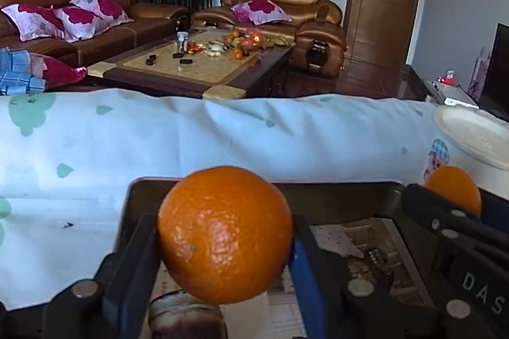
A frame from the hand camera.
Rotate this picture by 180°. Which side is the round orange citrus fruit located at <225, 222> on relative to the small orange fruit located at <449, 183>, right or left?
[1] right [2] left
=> 1
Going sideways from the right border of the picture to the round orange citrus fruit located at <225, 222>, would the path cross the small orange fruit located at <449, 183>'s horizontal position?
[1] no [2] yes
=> 2
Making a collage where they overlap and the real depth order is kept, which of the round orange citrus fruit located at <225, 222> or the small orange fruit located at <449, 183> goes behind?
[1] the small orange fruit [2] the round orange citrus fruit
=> 1
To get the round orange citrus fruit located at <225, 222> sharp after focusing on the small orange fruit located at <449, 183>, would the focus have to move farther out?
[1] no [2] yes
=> 1
